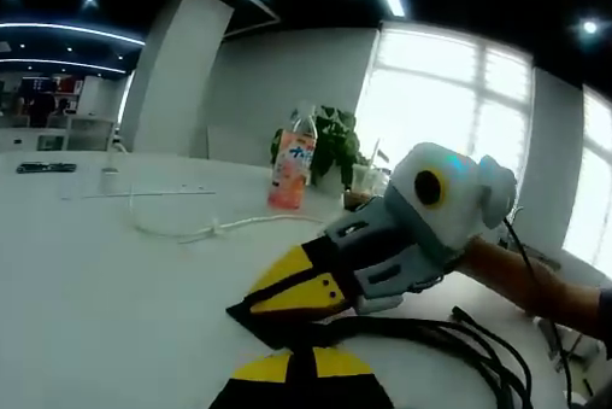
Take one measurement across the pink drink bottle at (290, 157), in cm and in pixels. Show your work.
Real span ≈ 6.2 cm
Endpoints: (276, 155), (311, 162)
Span in pixels = √((311 - 276)² + (162 - 155)²) = 36 px
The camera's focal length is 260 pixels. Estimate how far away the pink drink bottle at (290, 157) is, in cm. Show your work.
Distance = focal length · real span / span in pixels = 260 · 6.2 / 36 = 44.8 cm
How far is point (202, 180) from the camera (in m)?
0.553
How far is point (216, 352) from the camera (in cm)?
11.6
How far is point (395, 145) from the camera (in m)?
2.186
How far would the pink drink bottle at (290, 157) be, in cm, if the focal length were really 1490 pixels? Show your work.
Distance = focal length · real span / span in pixels = 1490 · 6.2 / 36 = 256.6 cm
